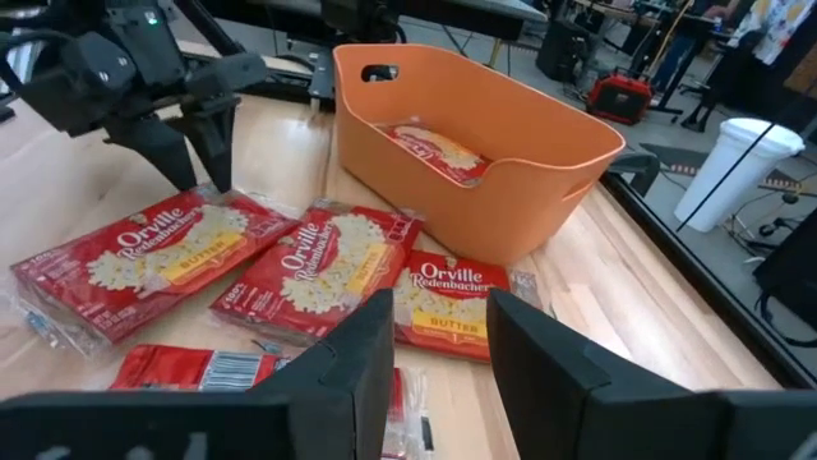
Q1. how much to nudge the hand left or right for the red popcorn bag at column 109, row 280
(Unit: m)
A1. Left 0.201 m.

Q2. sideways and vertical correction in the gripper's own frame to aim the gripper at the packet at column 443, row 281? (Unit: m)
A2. Right 0.019 m / down 0.100 m.

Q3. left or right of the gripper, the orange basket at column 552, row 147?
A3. Right.

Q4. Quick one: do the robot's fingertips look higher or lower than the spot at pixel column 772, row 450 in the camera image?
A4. Higher.

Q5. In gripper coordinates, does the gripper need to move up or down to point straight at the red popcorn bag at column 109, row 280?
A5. Down.

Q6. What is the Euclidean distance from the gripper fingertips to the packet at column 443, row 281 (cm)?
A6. About 22.8 cm.

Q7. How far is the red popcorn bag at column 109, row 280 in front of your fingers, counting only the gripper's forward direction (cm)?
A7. About 13.8 cm.

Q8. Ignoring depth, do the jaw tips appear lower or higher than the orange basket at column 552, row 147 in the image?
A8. Lower.

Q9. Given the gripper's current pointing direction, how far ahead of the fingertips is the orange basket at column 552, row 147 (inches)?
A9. About 14.5 in.

